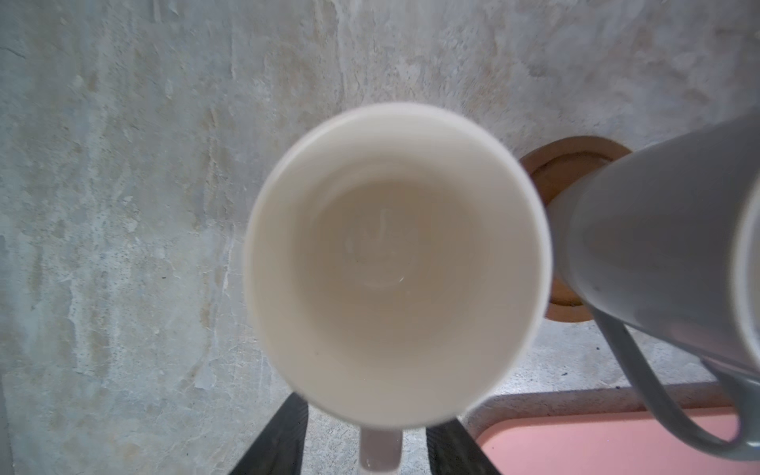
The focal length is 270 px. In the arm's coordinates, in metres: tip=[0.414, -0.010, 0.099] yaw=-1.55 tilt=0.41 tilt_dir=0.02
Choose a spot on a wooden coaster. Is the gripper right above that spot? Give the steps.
Wooden coaster: at (560, 162)
Where the gripper would land: (365, 406)
Gap right in the picture: about 0.124 m
Gap up in the picture: about 0.099 m
Picture right, in the arm's axes = (cos(yaw), sin(yaw)) = (cos(-1.55), sin(-1.55)) = (0.021, -1.000)
Picture up, in the arm's axes = (-sin(yaw), cos(yaw)) = (1.000, 0.021)
Move = gap right * picture right + gap up * picture up = 0.124 * (0.021, -1.000) + 0.099 * (1.000, 0.021) = (0.102, -0.122) m
Target = tip + move = (0.414, -0.010) + (0.102, -0.122) = (0.516, -0.132) m
Distance to move = sqrt(0.102^2 + (-0.122)^2) = 0.159 m
Lined up (within 0.02 m)? 0.159 >= 0.02, so no
